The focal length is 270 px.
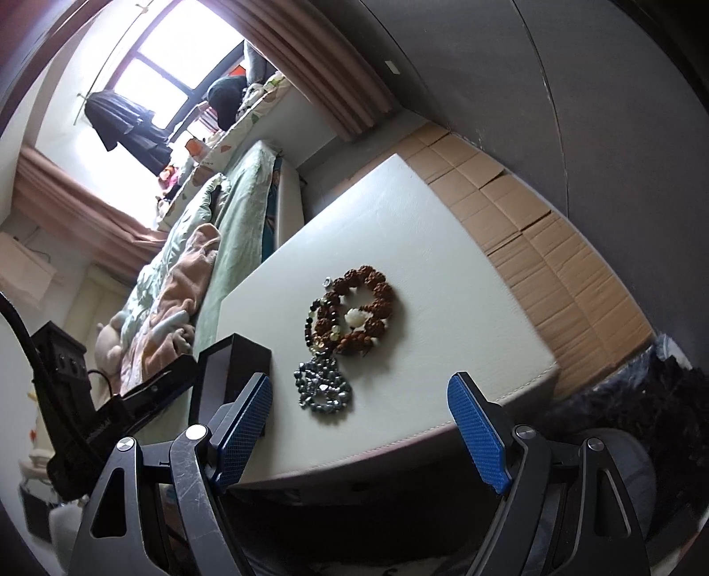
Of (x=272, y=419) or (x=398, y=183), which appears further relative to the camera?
(x=398, y=183)

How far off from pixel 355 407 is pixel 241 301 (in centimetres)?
32.9

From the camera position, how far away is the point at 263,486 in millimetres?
279

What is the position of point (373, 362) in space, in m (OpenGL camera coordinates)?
(0.014, -0.050, -0.236)

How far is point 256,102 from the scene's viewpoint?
132.2cm

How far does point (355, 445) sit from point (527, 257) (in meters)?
0.653

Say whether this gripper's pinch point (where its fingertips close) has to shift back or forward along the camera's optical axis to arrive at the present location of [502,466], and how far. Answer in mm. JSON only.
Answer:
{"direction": "back", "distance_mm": 69}

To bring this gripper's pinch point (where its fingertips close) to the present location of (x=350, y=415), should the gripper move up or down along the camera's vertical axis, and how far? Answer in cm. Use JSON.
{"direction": "down", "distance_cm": 6.0}

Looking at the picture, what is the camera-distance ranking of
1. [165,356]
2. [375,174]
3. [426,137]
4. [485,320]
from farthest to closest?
1. [426,137]
2. [165,356]
3. [375,174]
4. [485,320]

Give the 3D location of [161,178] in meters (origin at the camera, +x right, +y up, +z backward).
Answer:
(-1.982, 1.272, -2.014)

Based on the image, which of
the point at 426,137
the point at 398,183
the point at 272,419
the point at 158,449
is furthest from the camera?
the point at 426,137

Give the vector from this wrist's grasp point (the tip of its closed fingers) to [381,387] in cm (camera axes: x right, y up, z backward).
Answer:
(1.8, -3.2, -9.0)

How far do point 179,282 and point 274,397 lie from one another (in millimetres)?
536

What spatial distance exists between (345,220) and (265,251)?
1.781ft

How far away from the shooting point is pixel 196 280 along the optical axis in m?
0.632

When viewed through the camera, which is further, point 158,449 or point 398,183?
point 398,183

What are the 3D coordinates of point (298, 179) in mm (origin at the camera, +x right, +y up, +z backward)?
(-372, 780, -1548)

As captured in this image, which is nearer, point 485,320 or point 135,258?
point 485,320

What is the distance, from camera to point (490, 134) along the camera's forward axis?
2.294ft

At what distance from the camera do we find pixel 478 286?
7.87 inches

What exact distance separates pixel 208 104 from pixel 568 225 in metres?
2.322

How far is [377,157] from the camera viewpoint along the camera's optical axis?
51.68 inches

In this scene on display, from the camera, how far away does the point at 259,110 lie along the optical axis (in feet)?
4.374

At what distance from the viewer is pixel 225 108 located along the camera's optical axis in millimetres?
1443

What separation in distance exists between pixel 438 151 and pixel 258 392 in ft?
4.059

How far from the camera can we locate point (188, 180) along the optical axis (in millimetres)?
1562

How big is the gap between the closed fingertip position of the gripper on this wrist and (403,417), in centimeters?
8.7
